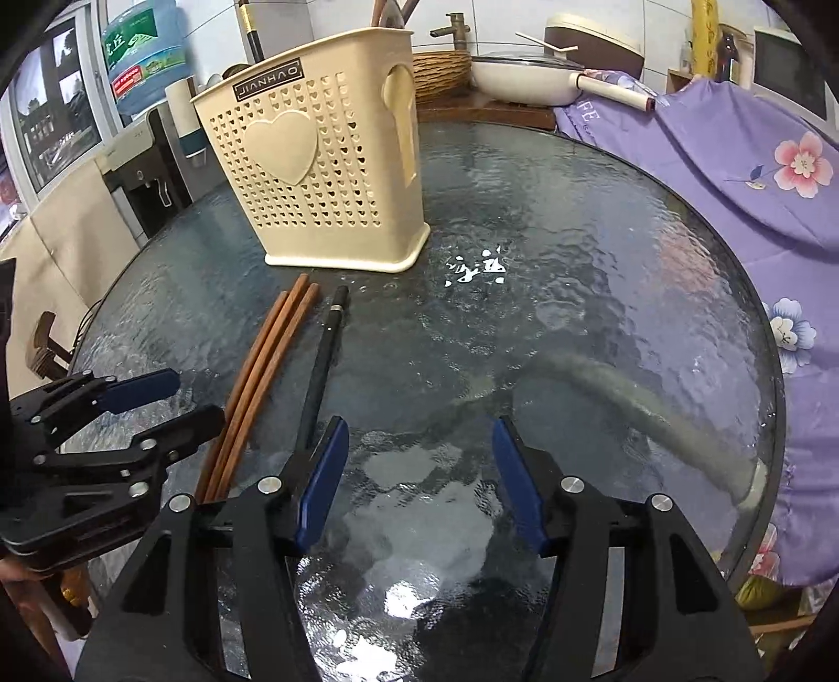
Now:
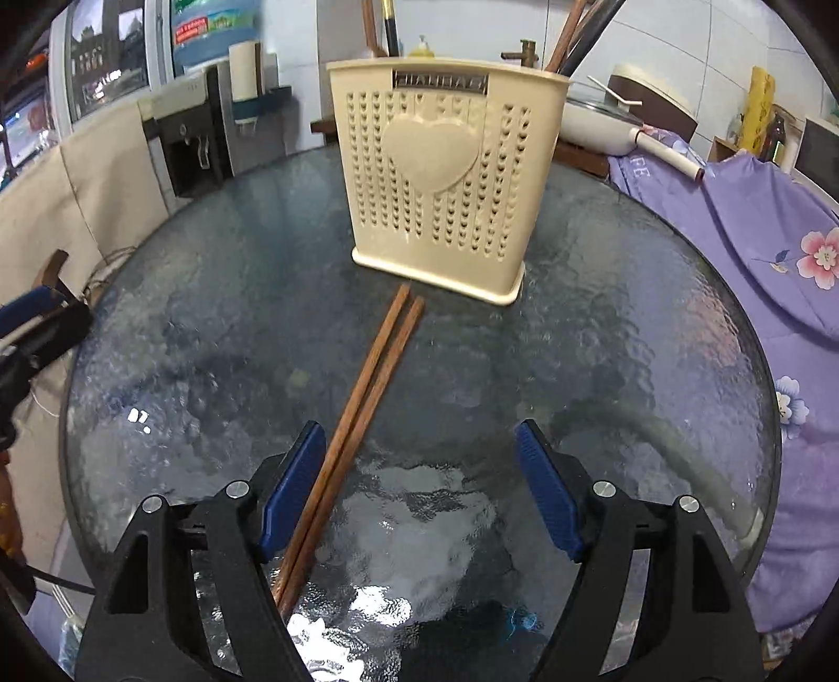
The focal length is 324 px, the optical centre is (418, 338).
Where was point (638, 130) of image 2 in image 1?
[578, 74]
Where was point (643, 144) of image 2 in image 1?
[586, 86]
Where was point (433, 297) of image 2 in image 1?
[332, 280]
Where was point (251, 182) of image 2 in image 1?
[199, 211]
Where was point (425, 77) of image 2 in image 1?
[255, 82]
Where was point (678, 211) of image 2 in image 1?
[635, 146]
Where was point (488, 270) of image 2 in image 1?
[375, 240]
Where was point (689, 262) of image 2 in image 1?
[642, 191]
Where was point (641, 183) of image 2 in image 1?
[591, 127]
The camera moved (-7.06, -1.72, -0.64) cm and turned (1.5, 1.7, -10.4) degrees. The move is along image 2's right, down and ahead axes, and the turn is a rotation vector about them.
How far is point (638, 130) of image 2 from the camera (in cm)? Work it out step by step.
Same point in image 1: (578, 74)
Lens distortion: too large to triangulate
Depth ≈ 49.4 cm
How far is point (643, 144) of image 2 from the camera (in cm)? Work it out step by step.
Same point in image 1: (586, 86)
Lens distortion: too large to triangulate
Depth ≈ 49.6 cm
